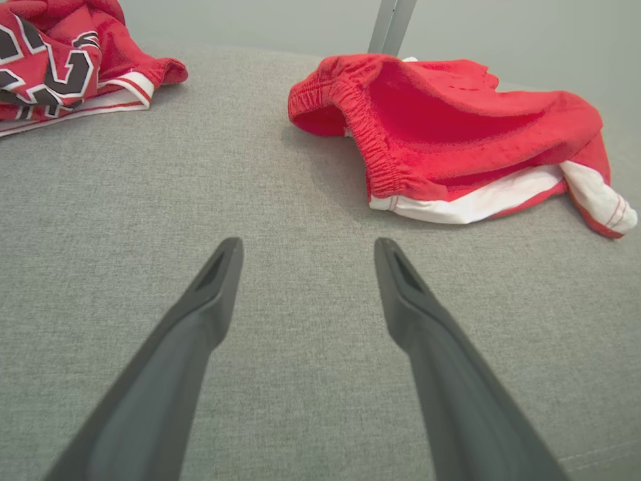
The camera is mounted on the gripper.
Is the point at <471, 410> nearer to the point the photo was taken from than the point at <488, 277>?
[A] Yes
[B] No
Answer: A
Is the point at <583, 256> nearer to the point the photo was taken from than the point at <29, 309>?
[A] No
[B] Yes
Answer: A
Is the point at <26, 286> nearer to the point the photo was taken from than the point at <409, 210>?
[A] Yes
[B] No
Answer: A
